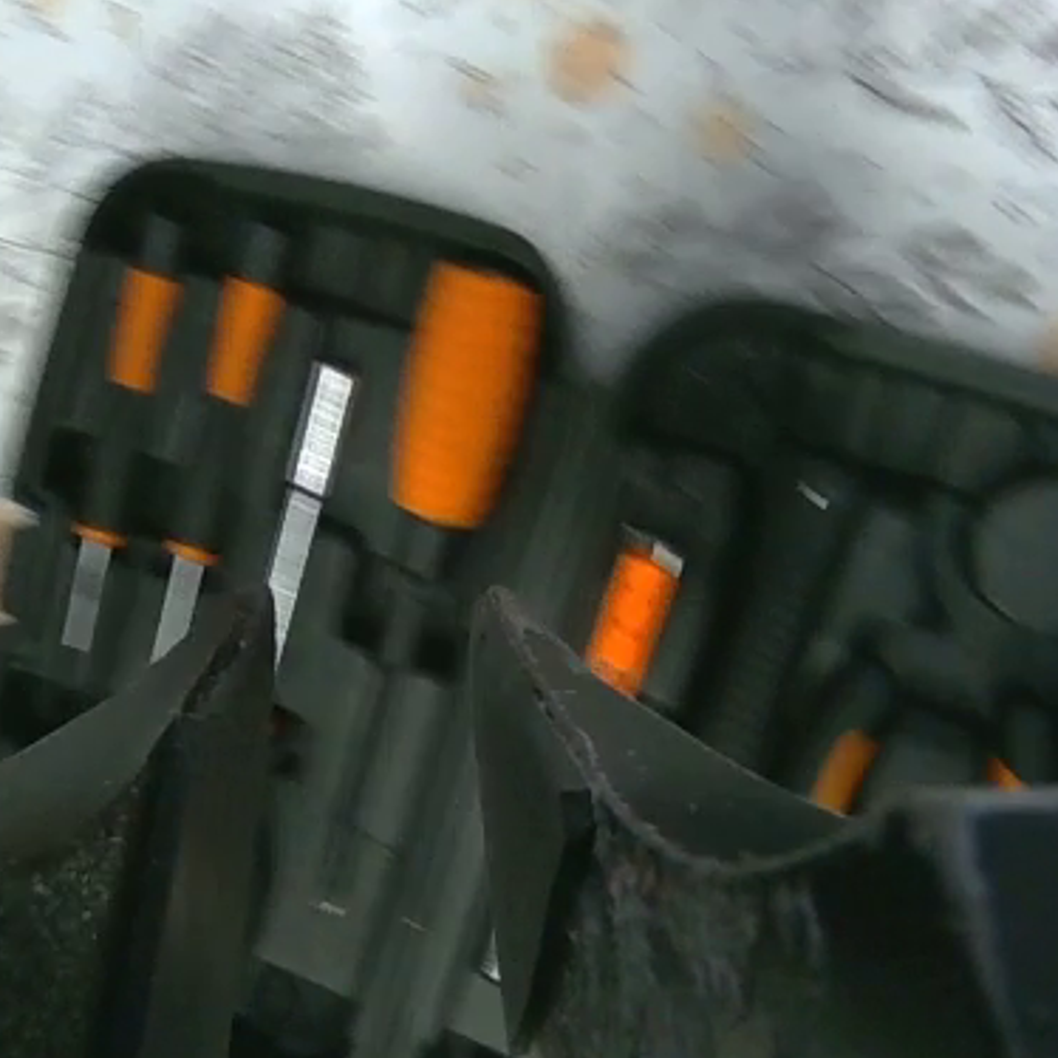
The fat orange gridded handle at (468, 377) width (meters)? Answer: 0.030 m
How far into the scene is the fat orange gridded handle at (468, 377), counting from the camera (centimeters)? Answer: 26.7 cm
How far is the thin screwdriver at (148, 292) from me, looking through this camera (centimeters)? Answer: 30.1 cm
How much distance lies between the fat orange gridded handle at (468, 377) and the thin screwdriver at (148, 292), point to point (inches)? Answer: 3.7 in
